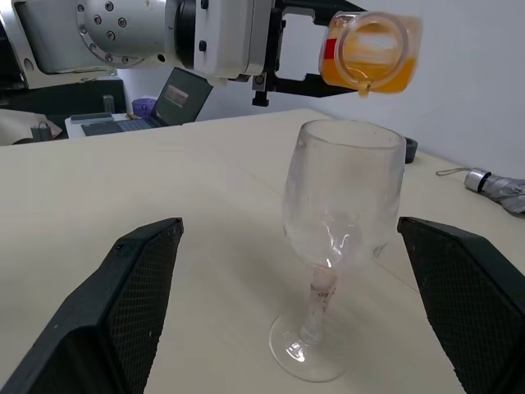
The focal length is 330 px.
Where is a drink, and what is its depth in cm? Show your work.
Pixel: (367, 68)
Endpoints: (322, 47), (417, 60)
Span in the image = √((417 − 322)² + (60 − 47)²) = 96 px
Physical span ≈ 5.3 cm
Depth = focal length × physical span / span in the image = 330 × 5.3 / 96 = 18.2 cm
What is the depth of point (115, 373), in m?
0.06
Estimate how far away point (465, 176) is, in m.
0.60
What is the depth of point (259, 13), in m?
0.18
